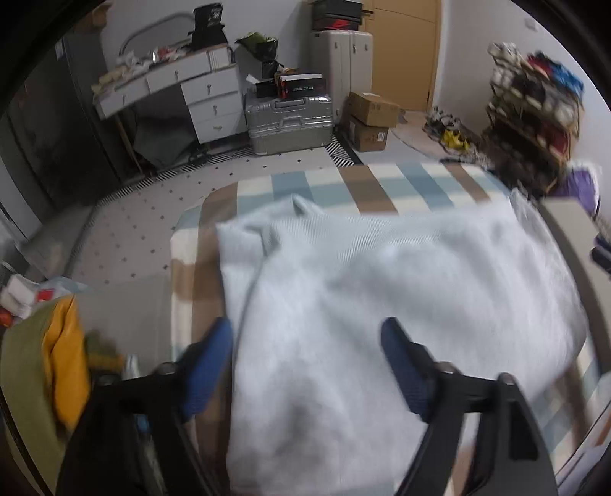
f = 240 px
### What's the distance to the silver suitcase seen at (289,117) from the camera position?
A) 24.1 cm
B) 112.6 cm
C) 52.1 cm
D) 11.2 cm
B)

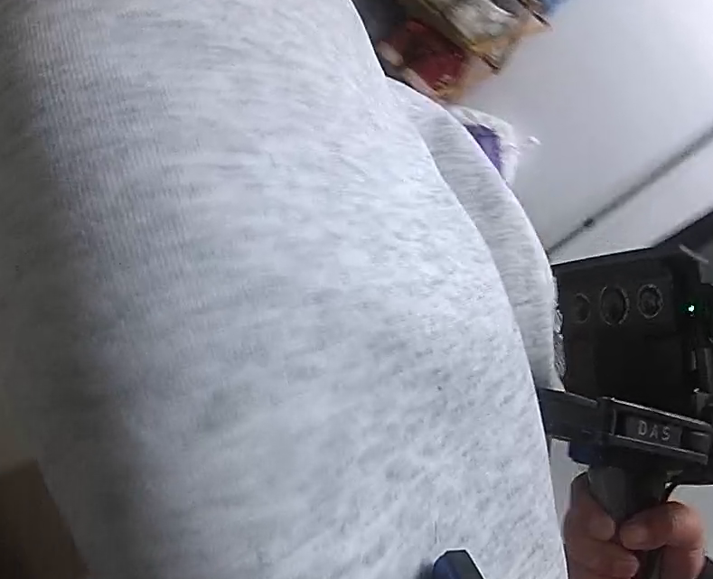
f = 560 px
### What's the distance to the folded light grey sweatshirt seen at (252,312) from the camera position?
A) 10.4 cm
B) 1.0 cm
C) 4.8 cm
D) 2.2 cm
A)

